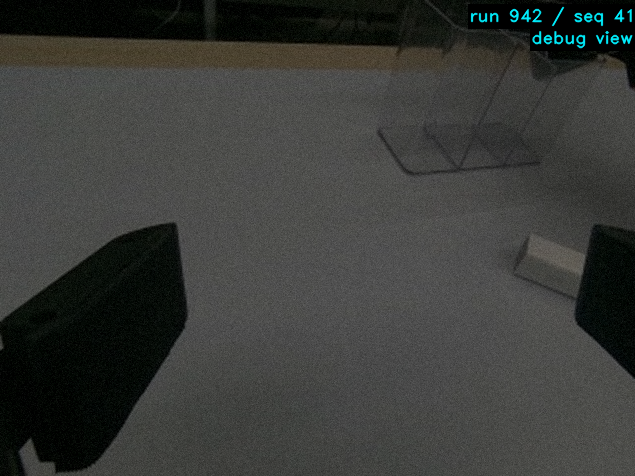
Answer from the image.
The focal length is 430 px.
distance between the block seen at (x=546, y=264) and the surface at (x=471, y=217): 6.0 cm
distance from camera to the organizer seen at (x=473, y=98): 26.4 cm
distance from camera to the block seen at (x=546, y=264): 23.3 cm
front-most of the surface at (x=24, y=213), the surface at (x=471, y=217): The surface at (x=24, y=213)
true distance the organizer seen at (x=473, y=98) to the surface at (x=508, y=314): 13.6 cm
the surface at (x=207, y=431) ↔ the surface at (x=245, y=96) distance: 25.3 cm
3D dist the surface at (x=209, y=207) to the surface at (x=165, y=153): 5.7 cm
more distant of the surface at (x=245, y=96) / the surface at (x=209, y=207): The surface at (x=245, y=96)
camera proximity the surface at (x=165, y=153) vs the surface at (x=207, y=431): The surface at (x=207, y=431)
